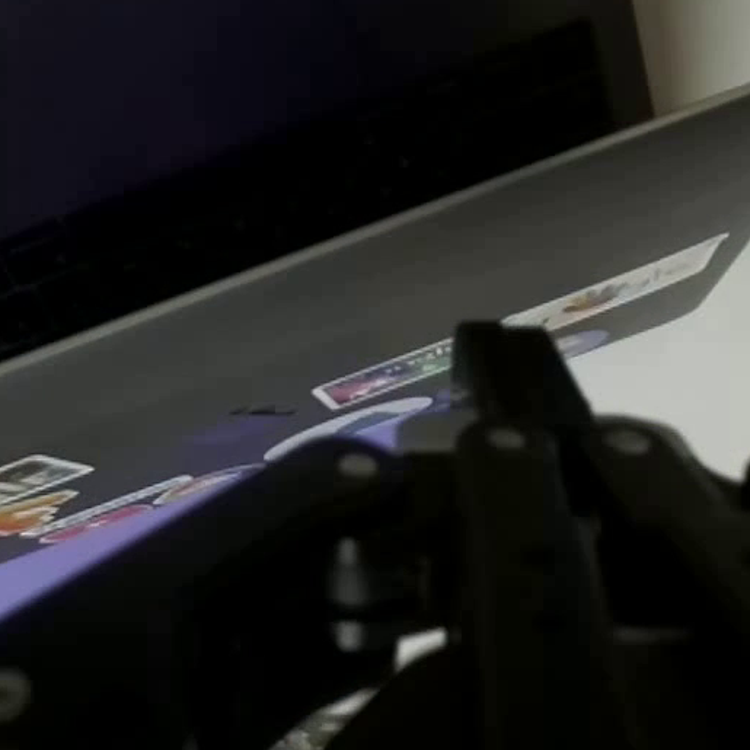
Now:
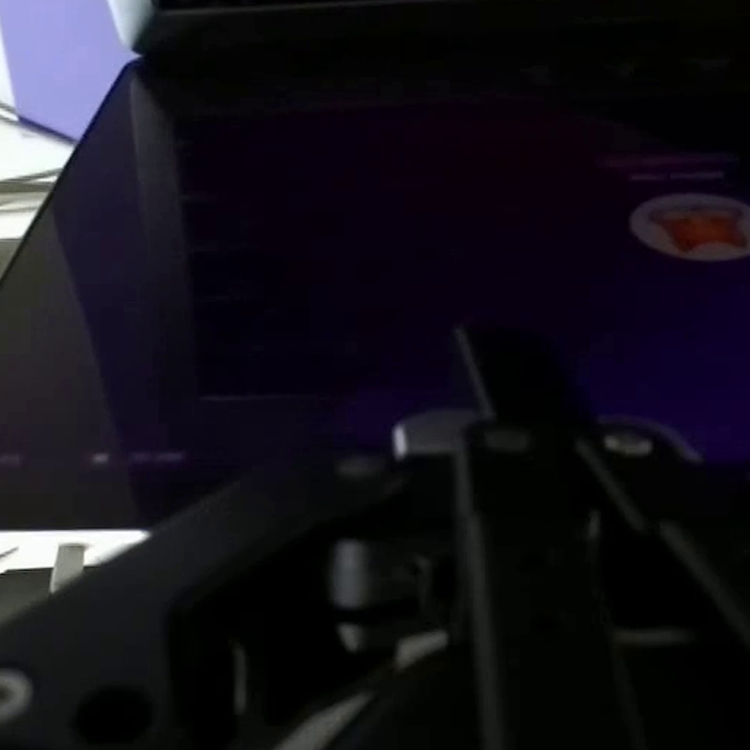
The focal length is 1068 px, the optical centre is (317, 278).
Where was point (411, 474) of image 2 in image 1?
on the gripper
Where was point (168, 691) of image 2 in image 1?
on the gripper
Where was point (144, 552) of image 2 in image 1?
on the gripper
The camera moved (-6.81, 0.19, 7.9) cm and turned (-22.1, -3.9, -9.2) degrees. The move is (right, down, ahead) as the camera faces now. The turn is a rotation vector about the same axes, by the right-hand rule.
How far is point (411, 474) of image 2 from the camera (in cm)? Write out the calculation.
Match in image 1: it moves with the camera, so can't triangulate
Depth ~ 12.7 cm
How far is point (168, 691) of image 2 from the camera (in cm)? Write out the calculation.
Match in image 1: it moves with the camera, so can't triangulate
Depth ~ 8.8 cm
